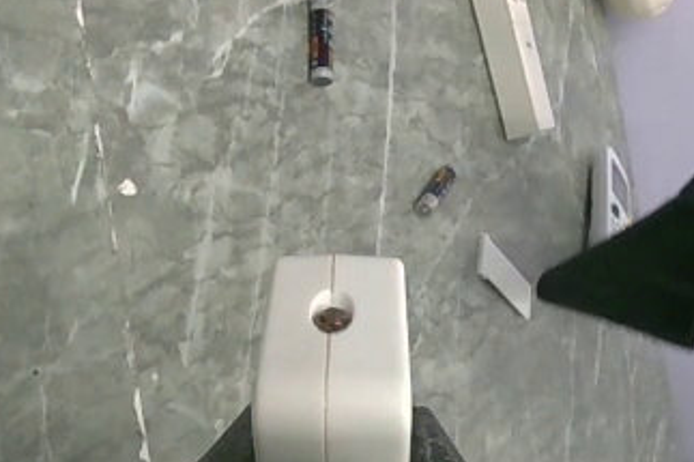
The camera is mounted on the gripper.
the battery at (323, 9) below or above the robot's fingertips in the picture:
Above.
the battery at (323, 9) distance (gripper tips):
27cm.
